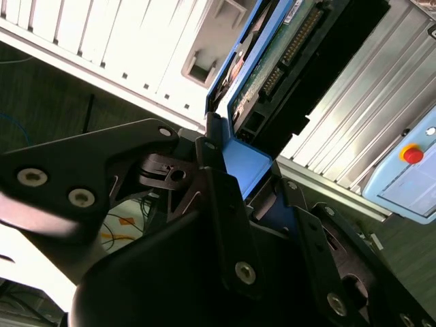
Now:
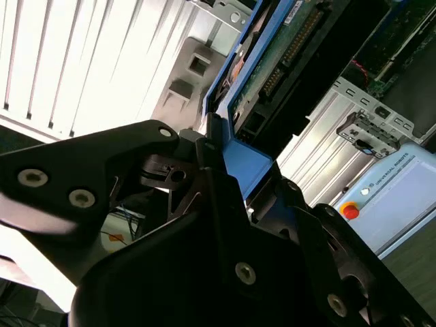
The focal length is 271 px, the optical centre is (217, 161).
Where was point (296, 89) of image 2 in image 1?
moved
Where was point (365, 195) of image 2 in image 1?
[431, 135]
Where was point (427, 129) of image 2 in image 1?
out of view
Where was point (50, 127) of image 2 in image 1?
[79, 55]
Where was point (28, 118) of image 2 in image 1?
[55, 43]
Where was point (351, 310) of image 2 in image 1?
on the gripper
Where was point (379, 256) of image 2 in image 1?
[434, 214]
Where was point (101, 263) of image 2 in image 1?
on the gripper
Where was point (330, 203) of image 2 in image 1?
[383, 152]
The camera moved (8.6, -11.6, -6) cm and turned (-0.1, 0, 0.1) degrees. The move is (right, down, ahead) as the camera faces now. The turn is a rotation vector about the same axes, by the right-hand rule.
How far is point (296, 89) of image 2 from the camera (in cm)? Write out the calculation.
In image 1: it moved, so can't triangulate
Estimated depth ≈ 12.1 cm
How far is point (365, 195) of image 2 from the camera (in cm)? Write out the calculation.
In image 1: (431, 135)
Lens distortion: small
Corrected for the turn = (431, 135) rotated by (0.1, 0, -0.1) degrees = (431, 134)
Disparity in x = 431 - 365 = 66 px
Pixels from centre = 431 - 217 = 214 px
Depth = (focal length × move right - pixels from centre × move ahead) / disparity = (271 × 8.6 - 214 × (-6)) / 66 = (2330.6 - (-1284)) / 66 = 3614.6 / 66 = 54.8 cm
